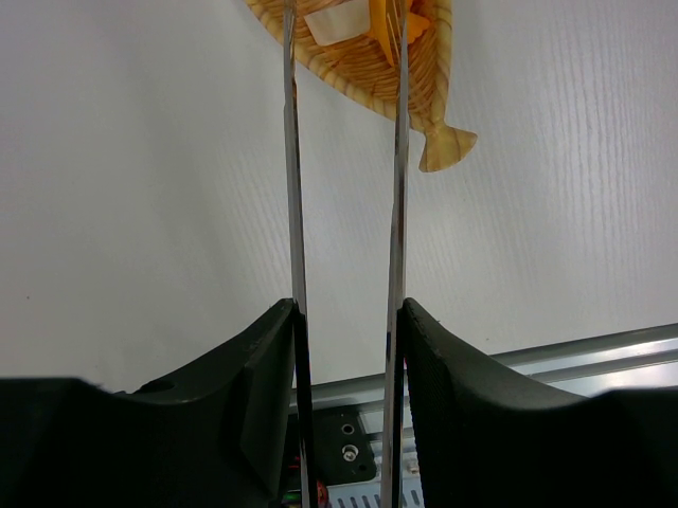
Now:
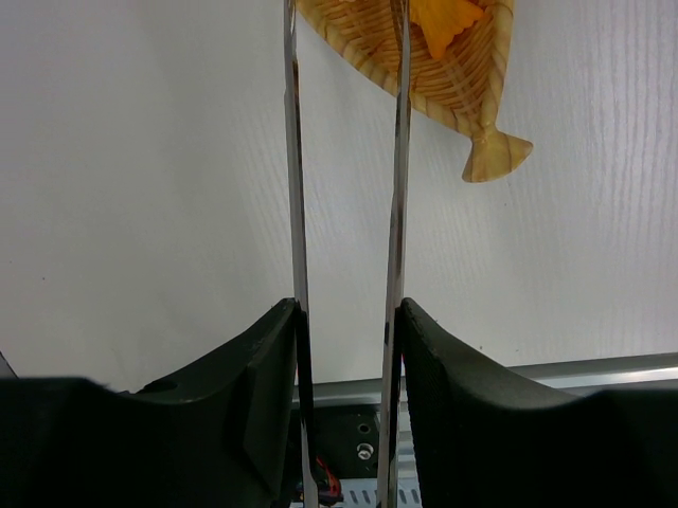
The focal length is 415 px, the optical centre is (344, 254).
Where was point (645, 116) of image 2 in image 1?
[576, 115]
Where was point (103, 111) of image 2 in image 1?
[90, 131]
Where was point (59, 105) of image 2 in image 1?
[49, 127]
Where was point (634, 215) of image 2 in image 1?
[578, 203]
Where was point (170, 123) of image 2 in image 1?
[154, 139]
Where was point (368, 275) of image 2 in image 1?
[343, 274]
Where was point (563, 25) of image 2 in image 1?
[498, 40]
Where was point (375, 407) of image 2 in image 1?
[358, 408]
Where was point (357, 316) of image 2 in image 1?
[335, 316]
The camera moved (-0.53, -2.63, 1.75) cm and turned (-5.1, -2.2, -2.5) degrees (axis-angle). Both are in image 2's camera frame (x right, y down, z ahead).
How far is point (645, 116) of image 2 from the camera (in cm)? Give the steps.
Same point in image 1: (576, 115)
Lens distortion: small
Without the rotation = (576, 115) rotated by (5.1, 2.2, 2.5) degrees = (613, 80)
Disparity in y = 80 - 116 = -36 px
Pixels from centre = 80 - 254 = -174 px
Depth = (focal length * move down - pixels from centre * move ahead) / disparity = (415 * (-2.63) - (-174) * 1.75) / (-36) = (-1091.45 - (-304.5)) / (-36) = -786.95 / (-36) = 21.9 cm
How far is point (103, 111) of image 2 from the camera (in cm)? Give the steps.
Same point in image 1: (90, 131)
Lens distortion: small
Without the rotation = (90, 131) rotated by (5.1, 2.2, 2.5) degrees = (110, 82)
Disparity in y = 82 - 111 = -29 px
Pixels from centre = 82 - 254 = -172 px
Depth = (focal length * move down - pixels from centre * move ahead) / disparity = (415 * (-2.63) - (-172) * 1.75) / (-29) = (-1091.45 - (-301)) / (-29) = -790.45 / (-29) = 27.3 cm
